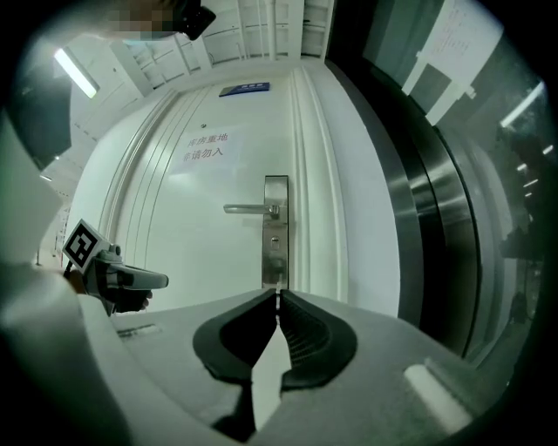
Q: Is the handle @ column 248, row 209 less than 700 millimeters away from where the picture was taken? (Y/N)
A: Y
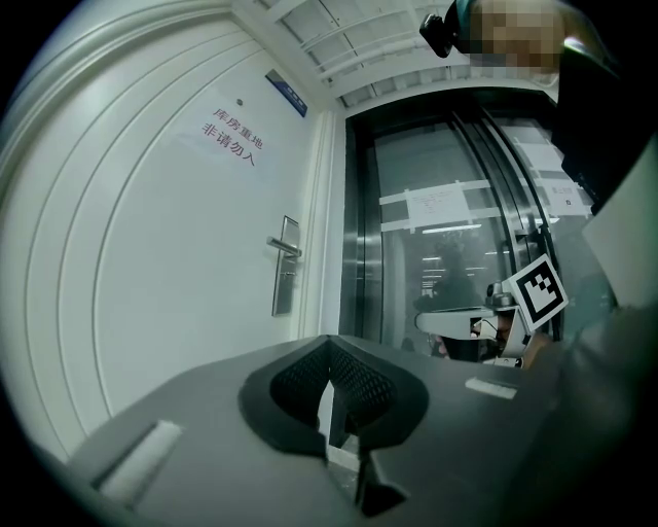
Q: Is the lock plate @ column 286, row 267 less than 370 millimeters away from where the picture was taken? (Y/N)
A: N
